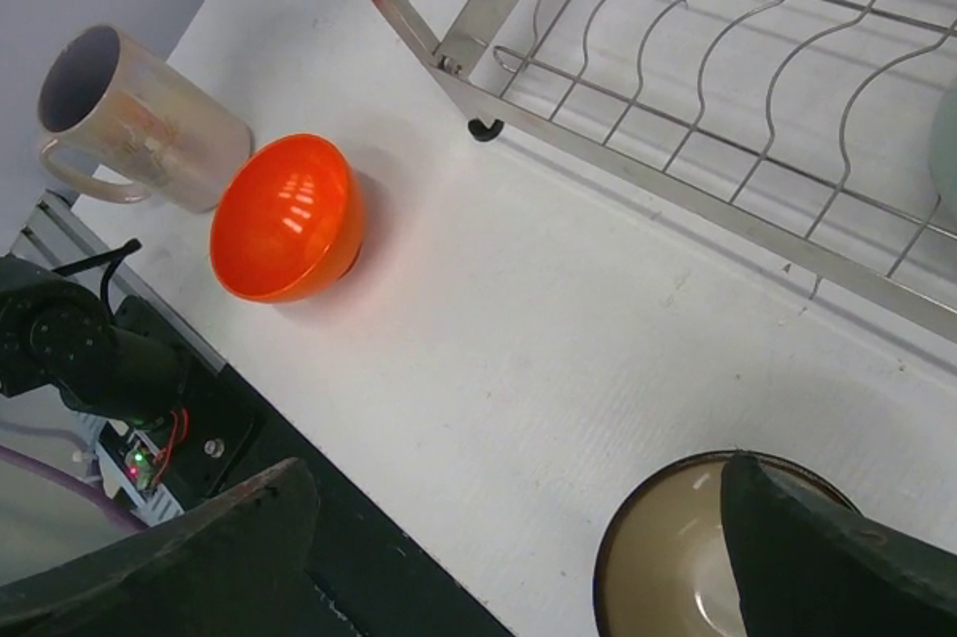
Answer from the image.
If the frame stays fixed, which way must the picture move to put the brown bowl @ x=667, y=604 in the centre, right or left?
left

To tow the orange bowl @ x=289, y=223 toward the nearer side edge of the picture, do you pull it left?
yes

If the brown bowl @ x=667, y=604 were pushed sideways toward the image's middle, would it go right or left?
left

